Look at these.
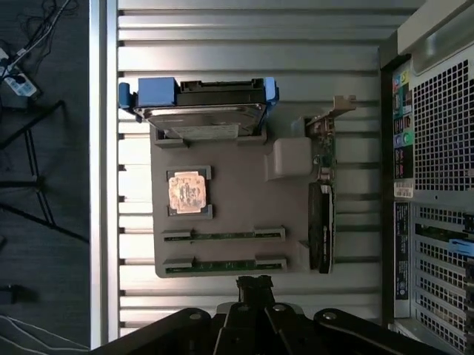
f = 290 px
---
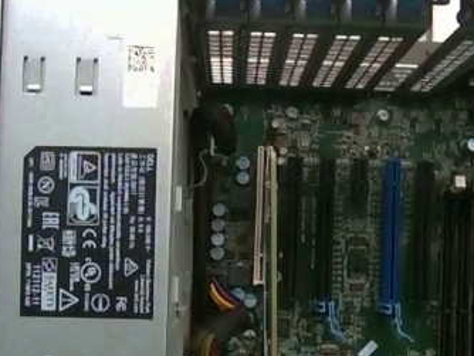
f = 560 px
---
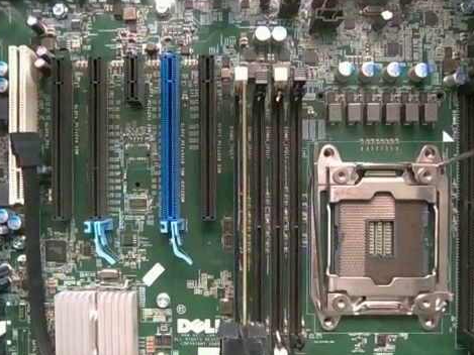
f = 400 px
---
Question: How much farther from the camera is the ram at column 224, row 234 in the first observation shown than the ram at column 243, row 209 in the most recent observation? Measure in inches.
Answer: 5.4 inches

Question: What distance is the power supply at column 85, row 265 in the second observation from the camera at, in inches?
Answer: 8.2 inches

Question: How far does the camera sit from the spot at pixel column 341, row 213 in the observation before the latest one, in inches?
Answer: 14.1 inches

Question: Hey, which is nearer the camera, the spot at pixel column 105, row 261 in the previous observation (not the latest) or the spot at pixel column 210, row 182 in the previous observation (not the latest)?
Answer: the spot at pixel column 105, row 261 in the previous observation (not the latest)

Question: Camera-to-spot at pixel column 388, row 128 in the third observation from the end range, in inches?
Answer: 13.9 inches

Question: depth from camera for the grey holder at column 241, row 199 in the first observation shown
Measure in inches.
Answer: 14.2 inches

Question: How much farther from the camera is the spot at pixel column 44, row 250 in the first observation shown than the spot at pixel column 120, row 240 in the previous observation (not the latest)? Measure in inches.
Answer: 38.8 inches

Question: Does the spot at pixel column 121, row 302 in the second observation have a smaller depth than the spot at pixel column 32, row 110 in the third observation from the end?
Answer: yes

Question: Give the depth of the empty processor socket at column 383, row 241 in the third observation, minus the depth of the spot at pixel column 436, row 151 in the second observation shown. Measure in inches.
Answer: -5.5 inches

